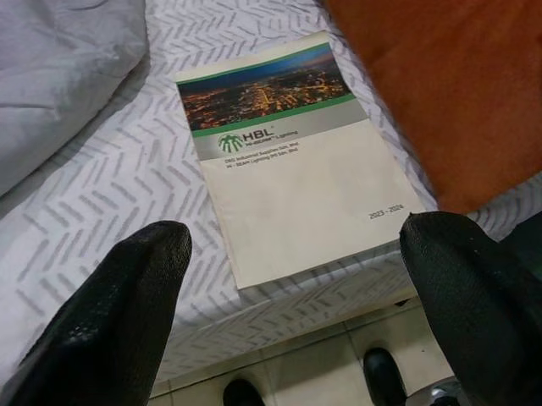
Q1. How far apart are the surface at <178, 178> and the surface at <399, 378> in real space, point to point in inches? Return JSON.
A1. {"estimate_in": 24.3}

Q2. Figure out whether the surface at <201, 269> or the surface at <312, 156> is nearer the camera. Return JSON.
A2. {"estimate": "surface at <201, 269>"}

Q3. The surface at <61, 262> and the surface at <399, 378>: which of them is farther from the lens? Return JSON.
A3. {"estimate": "surface at <399, 378>"}

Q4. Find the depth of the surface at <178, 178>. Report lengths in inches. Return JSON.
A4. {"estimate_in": 14.0}

